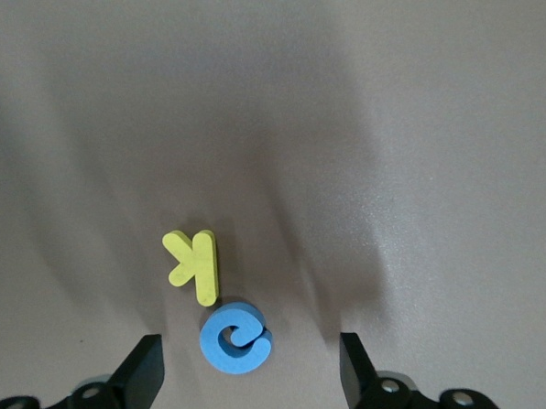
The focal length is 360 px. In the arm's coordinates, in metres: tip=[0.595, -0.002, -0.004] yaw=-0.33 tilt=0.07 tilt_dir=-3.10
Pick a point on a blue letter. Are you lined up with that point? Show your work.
Blue letter: at (236, 339)
Spot straight below the gripper: (250, 350)
Gap right in the picture ≈ -0.005 m
Gap up in the picture ≈ 0.007 m
Picture right, in the arm's axes = (cos(yaw), sin(yaw)) = (cos(-0.33), sin(-0.33)) = (0.946, -0.324)
Picture up, in the arm's axes = (-sin(yaw), cos(yaw)) = (0.324, 0.946)
Move = gap right × picture right + gap up × picture up = -0.005 × (0.946, -0.324) + 0.007 × (0.324, 0.946) = (-0.002, 0.008) m
Target = tip + move = (0.595, -0.002) + (-0.002, 0.008) = (0.593, 0.006) m
Length of the move = √((-0.002)² + 0.008²) = 0.008 m
Lined up (within 0.02 m)? 0.008 < 0.02, so yes
